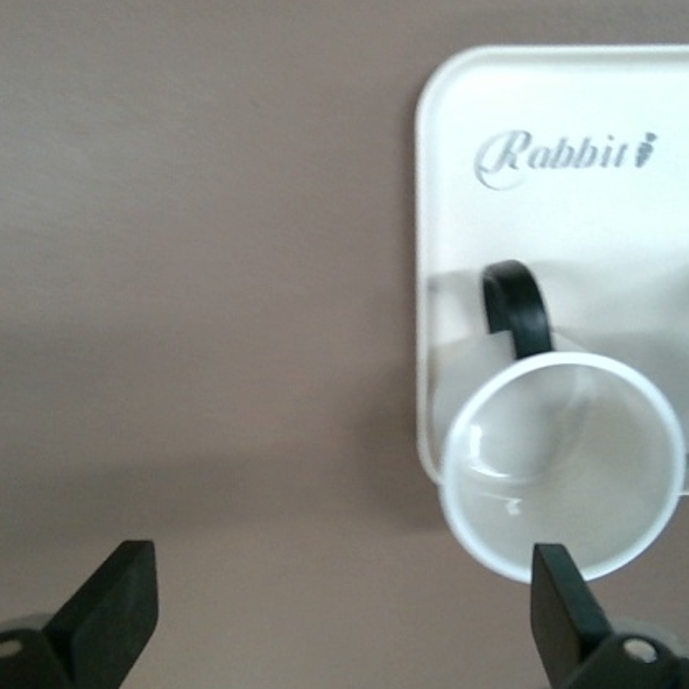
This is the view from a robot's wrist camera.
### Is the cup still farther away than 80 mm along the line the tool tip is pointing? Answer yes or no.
yes

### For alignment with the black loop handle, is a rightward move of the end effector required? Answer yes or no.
yes

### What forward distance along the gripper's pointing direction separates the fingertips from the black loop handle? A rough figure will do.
approximately 93 mm

